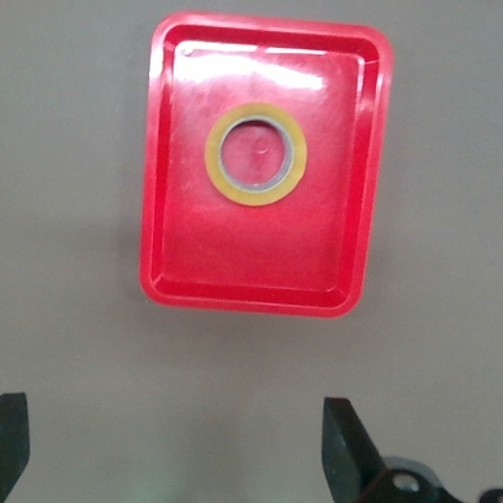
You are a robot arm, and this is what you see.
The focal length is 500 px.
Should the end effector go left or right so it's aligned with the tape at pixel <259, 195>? Right
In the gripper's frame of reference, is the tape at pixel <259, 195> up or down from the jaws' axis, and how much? 4.6 cm up
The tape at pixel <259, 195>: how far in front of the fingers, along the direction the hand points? 43.4 cm
